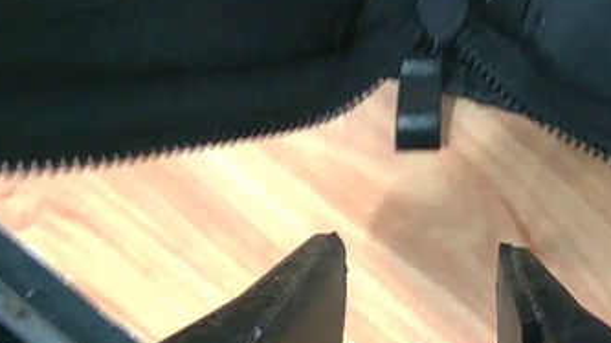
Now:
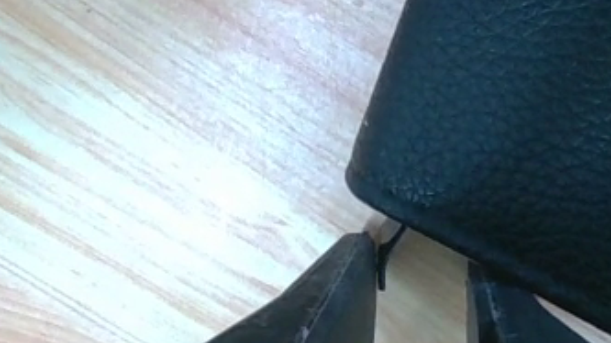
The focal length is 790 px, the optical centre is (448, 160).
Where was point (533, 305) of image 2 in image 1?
on the gripper
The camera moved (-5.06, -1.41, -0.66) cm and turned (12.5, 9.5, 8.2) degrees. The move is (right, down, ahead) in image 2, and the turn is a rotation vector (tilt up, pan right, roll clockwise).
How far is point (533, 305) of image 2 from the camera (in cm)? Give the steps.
In image 1: it moves with the camera, so can't triangulate
Depth ≈ 10.7 cm
